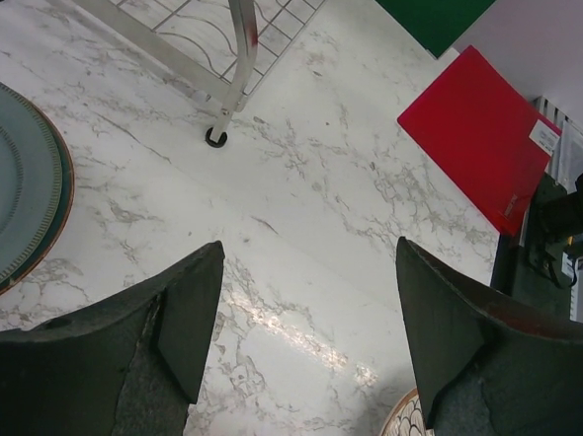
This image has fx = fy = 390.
In image terms, is the grey-blue plate at [26, 167] left of the end effector?

Yep.

Find the depth of the grey-blue plate at [26, 167]. Measure in centimetres.

Approx. 31.6 cm.

